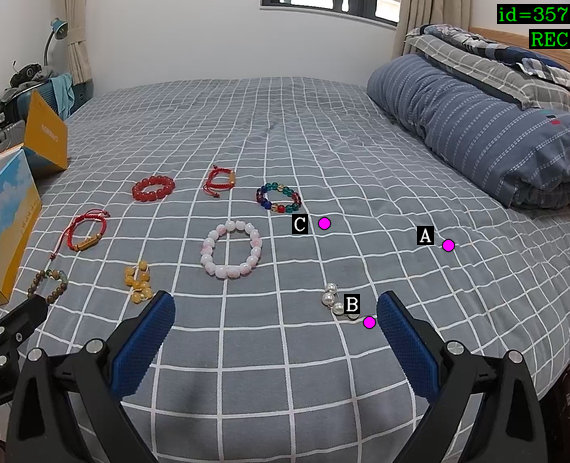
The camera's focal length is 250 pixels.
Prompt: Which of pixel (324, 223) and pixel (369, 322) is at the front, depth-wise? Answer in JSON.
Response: {"result": "pixel (369, 322)"}

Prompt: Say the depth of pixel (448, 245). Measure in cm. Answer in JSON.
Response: {"result_cm": 29.3}

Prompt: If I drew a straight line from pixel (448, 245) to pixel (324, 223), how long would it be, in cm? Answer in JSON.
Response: {"result_cm": 18.0}

